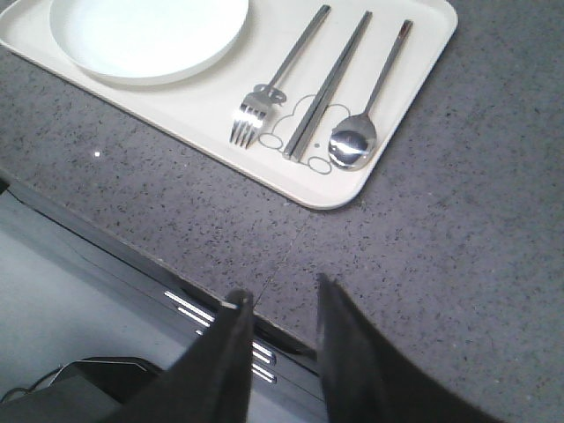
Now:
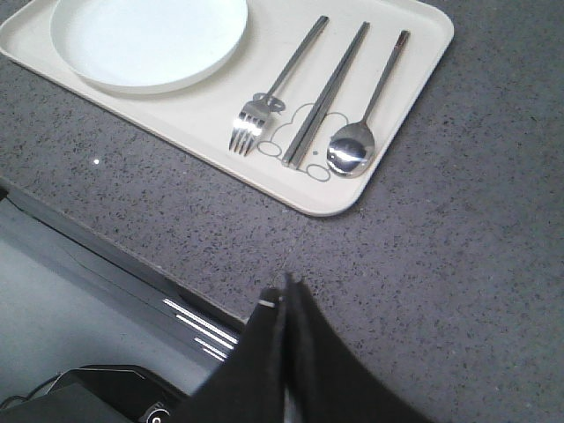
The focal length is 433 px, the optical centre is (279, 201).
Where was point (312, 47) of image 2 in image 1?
[313, 38]
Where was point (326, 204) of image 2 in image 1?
[327, 196]
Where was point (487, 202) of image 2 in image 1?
[489, 195]
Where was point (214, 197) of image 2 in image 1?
[215, 190]
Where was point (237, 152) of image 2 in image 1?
[238, 145]
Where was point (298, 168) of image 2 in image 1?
[299, 161]
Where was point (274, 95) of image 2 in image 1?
[275, 87]
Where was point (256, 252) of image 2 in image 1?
[258, 245]
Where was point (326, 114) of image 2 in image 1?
[328, 106]
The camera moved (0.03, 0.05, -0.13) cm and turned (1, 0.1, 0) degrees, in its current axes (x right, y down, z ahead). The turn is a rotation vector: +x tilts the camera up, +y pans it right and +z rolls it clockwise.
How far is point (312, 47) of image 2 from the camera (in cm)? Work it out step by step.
In image 1: (313, 38)
Lens distortion: small
Without the rotation = (313, 38) rotated by (-1, -0.1, 0) degrees = (312, 47)
Shift in x = 312 − 312 = 0 px, too small to triangulate
Depth ≈ 42.2 cm
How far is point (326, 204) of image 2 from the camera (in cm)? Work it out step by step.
In image 1: (327, 196)
Lens distortion: small
Without the rotation = (327, 196) rotated by (-1, -0.1, 0) degrees = (326, 204)
Shift in x = 326 − 326 = 0 px, too small to triangulate
Depth ≈ 33.8 cm
